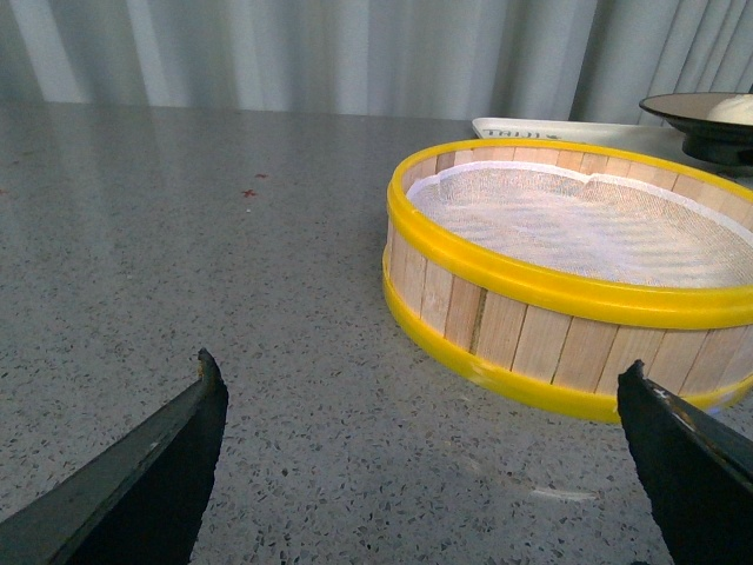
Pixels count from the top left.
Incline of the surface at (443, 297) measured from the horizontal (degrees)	88
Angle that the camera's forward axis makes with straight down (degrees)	59
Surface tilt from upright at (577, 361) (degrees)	0
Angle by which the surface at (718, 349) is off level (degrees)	90
